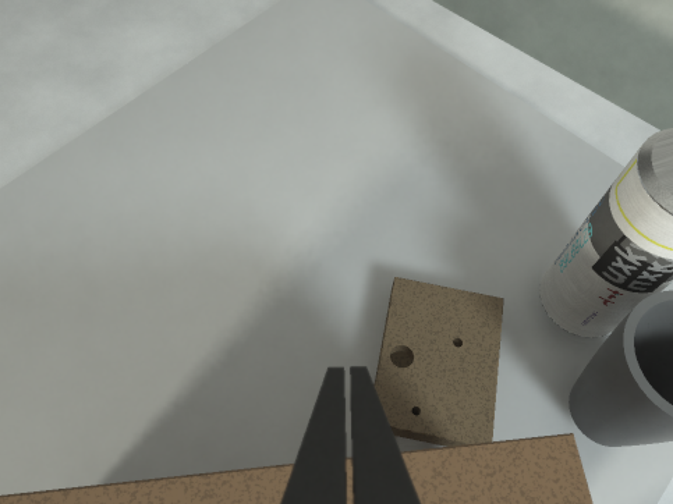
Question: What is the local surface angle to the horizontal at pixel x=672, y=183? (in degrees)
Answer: 1°

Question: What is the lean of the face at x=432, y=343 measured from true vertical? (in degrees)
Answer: 90°

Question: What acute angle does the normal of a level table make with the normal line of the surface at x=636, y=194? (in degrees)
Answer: 90°

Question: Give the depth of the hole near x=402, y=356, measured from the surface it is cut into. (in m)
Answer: 0.010 metres

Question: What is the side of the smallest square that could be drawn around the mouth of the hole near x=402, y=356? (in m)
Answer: 0.013 metres

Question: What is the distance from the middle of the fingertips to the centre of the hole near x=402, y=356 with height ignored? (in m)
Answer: 0.087 metres

